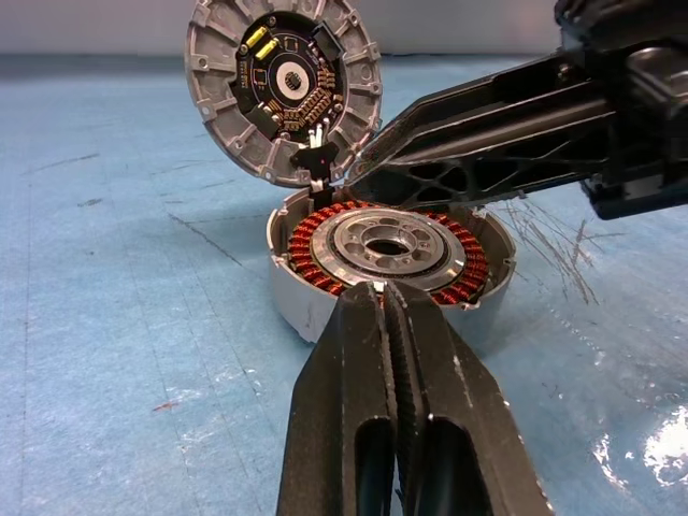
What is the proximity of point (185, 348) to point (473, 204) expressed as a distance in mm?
113

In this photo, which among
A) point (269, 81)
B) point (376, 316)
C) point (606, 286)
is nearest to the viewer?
point (376, 316)

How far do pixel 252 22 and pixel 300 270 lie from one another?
10.4cm

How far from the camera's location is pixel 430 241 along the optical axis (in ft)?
0.554

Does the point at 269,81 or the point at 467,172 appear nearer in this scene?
the point at 467,172

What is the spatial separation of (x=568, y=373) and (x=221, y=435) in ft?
0.415

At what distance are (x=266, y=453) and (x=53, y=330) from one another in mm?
97

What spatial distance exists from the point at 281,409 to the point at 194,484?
3.3cm

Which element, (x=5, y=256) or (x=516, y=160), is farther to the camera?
(x=5, y=256)

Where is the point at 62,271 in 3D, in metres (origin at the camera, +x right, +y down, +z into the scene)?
(-0.125, 0.006, 0.186)

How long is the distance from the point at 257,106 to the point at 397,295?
4.92 inches

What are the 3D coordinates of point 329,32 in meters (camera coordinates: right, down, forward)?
(-0.007, -0.102, 0.191)

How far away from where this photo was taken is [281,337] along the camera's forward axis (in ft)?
0.536

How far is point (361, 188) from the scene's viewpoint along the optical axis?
0.453 feet

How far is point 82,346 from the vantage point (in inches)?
5.99

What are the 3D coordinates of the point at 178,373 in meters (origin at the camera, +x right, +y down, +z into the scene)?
(-0.057, 0.040, 0.146)

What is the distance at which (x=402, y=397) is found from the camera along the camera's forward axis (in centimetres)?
6.8

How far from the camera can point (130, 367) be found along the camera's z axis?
146 millimetres

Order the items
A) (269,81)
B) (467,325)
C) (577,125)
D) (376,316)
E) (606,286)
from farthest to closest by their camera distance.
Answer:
(606,286), (269,81), (467,325), (577,125), (376,316)

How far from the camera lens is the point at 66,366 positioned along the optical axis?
5.70 inches

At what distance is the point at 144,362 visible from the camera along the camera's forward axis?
5.83 inches

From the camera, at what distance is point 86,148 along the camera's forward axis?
0.972 feet

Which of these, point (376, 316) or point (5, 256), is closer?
point (376, 316)
